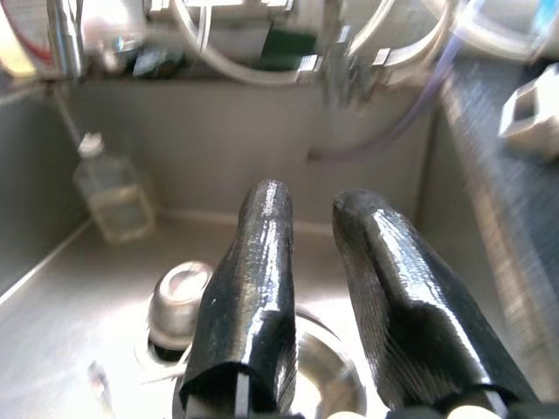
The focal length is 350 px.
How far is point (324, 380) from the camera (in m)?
0.331
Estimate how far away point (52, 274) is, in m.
0.500
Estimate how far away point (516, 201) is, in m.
0.165
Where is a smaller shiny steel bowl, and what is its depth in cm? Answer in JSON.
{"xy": [177, 292], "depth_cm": 40.7}
